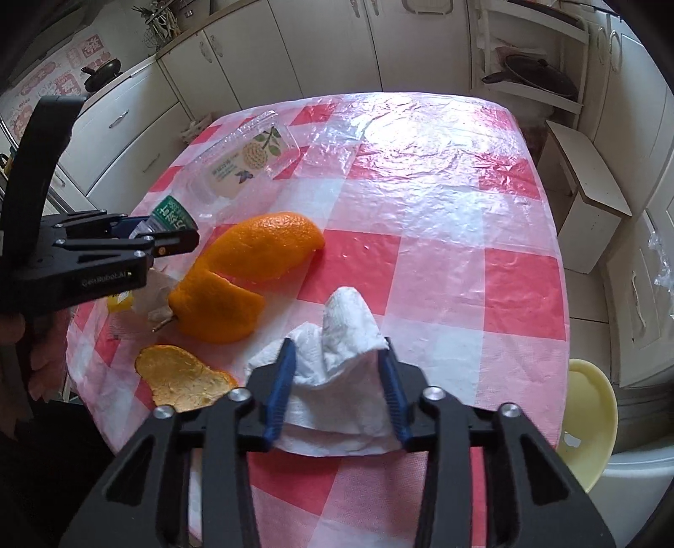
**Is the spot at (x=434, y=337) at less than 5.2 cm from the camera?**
no

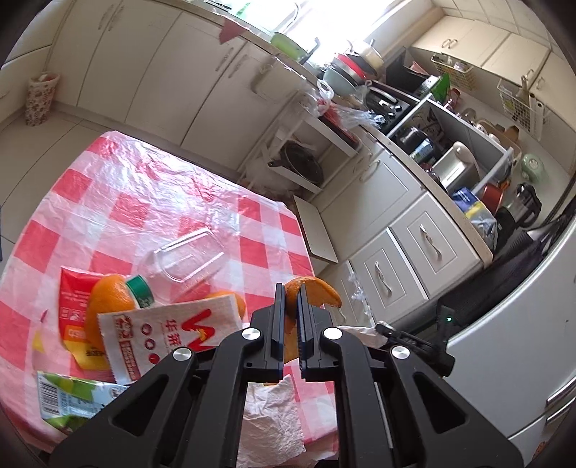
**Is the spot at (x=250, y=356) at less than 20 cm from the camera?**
yes

